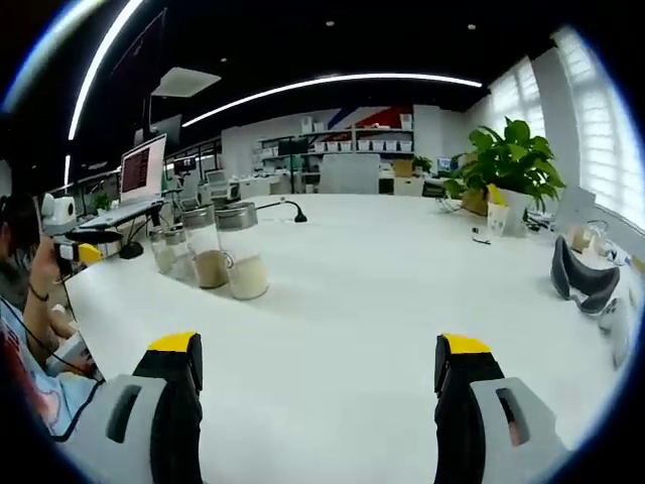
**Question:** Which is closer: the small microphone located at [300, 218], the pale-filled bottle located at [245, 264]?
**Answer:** the pale-filled bottle

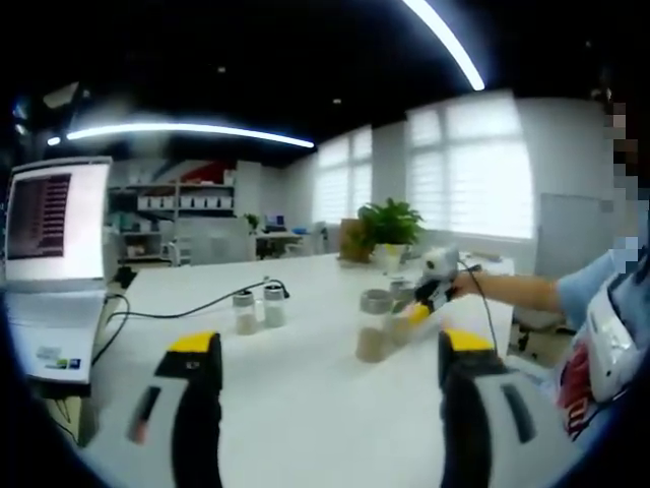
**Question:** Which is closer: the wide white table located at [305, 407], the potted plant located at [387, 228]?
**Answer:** the wide white table

